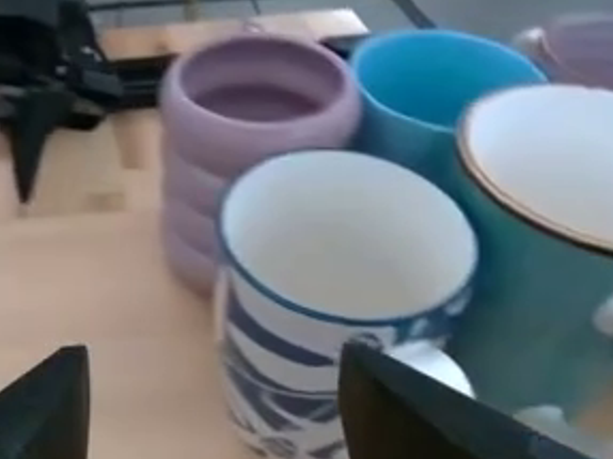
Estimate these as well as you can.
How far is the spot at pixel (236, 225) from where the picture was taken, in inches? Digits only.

8.9

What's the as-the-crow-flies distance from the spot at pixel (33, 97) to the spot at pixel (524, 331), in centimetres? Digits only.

34.2

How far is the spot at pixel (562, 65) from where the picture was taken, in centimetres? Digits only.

34.2

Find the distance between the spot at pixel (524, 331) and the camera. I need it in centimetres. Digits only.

25.6

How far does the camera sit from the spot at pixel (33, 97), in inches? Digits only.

17.5

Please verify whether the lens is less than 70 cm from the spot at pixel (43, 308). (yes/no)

Yes.

